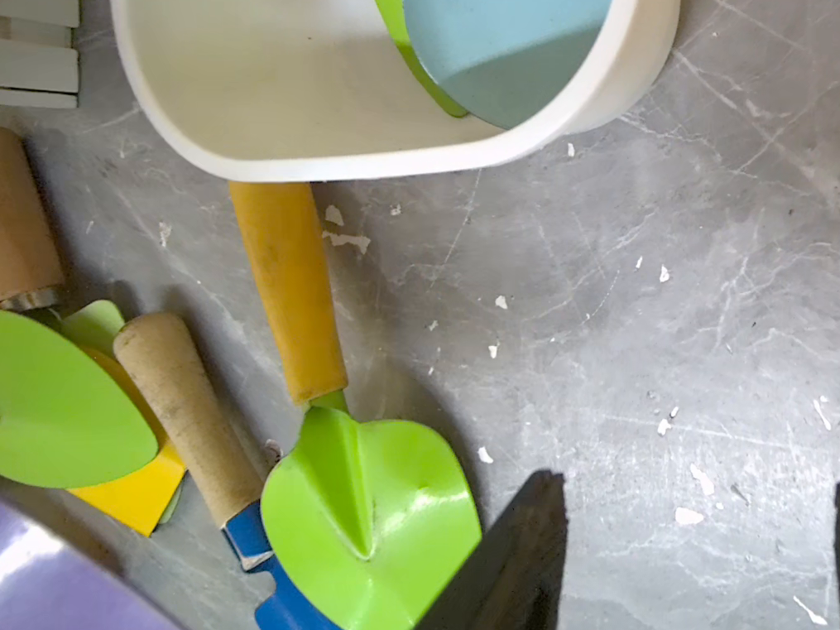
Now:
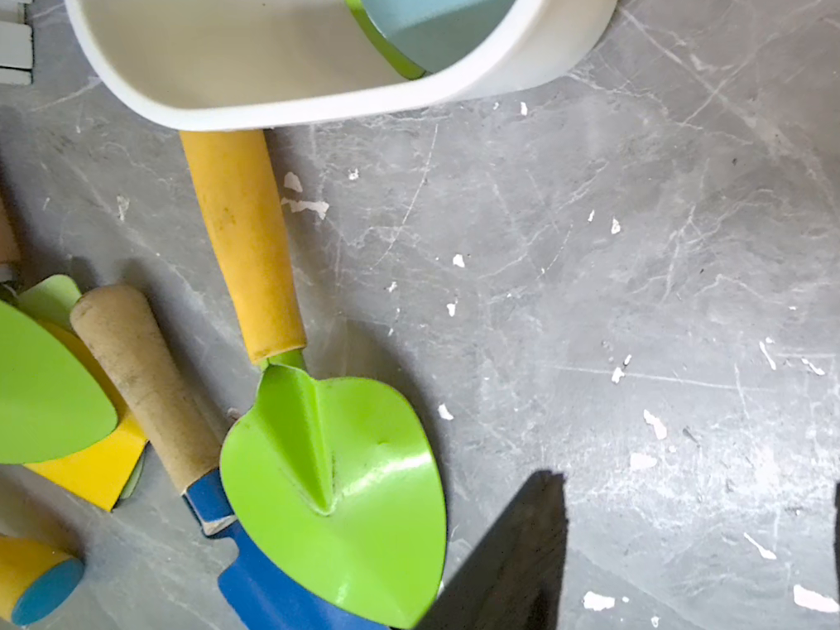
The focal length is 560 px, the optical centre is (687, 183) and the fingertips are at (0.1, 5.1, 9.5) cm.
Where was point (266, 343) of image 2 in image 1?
[309, 386]
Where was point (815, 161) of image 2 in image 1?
out of view
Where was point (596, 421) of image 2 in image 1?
[640, 473]
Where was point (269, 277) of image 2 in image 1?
[311, 318]
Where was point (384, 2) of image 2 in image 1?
[435, 46]
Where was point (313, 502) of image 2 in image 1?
[353, 545]
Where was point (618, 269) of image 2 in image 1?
[666, 318]
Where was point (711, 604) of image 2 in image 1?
out of view
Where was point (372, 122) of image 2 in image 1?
[425, 175]
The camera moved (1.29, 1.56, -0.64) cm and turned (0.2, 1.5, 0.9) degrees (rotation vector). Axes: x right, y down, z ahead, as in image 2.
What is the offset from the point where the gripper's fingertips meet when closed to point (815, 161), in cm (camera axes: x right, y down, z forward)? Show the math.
In image 1: out of view, so can't triangulate
Depth ≈ 18.1 cm
Right of the camera = (x - centre x) · depth / focal length = (815 - 687) · 18.1 / 560 = 4.1 cm
Down from the camera = (y - centre y) · depth / focal length = (161 - 183) · 18.1 / 560 = -0.7 cm
Offset = (right, down, depth) - fingertips = (4.1, -0.7, 18.1) - (0.1, 5.1, 9.5) = (4.0, -5.8, 8.6) cm
Is that point where the fingertips would close? no
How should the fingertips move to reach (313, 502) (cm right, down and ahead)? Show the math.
In image 1: (353, 545)
Lens distortion: small
Corrected for the turn = (353, 545) rotated by (-0.2, -1.5, -0.9) degrees = (338, 559)
Disparity in y = 559 - 502 = 57 px
Pixels from centre = 559 - 183 = 376 px
Depth = (focal length · move down - pixels from centre · move ahead) / disparity = (560 · 1.56 - 376 · (-0.64)) / 57 = (873.6 - (-240.64)) / 57 = 1114.24 / 57 = 19.5 cm
Right of the camera ≈ -13.1 cm
Down from the camera ≈ 10.3 cm
Offset = (right, down, depth) - fingertips = (-13.1, 10.3, 19.5) - (0.1, 5.1, 9.5) = (-13.2, 5.2, 10.0) cm
Is that point where the fingertips would close? no
